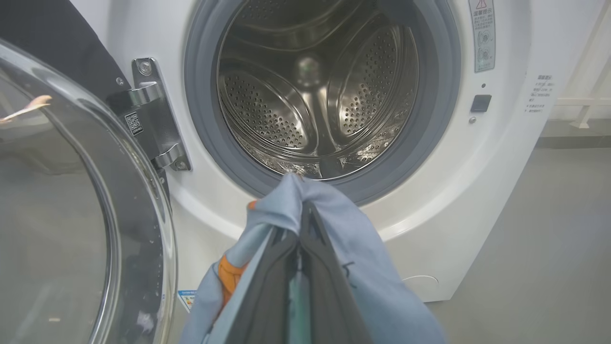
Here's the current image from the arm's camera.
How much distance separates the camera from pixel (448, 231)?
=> 38.0 centimeters
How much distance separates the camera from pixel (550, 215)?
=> 71.9 centimeters
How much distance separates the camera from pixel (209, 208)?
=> 35.0 centimeters
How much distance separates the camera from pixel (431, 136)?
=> 30.8 centimeters
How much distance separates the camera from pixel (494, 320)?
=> 47.3 centimeters
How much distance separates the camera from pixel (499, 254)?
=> 61.2 centimeters
